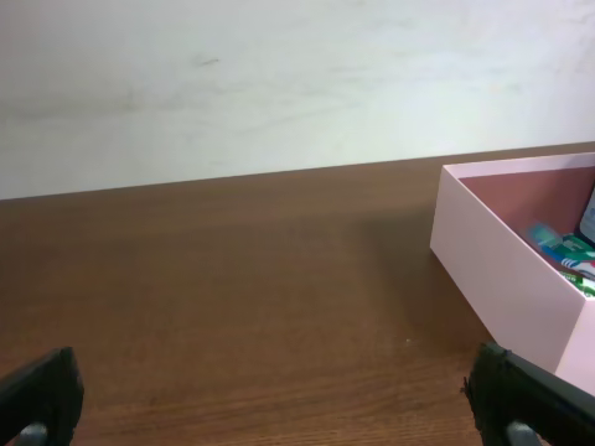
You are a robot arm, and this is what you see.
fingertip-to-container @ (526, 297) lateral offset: 0.17 metres to the right
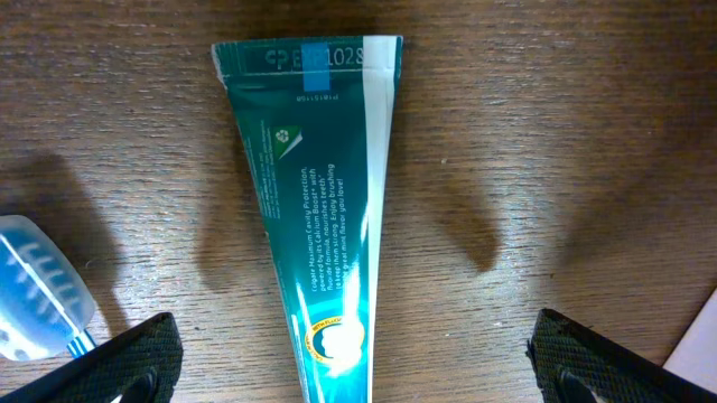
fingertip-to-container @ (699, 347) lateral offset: 0.11 metres to the right
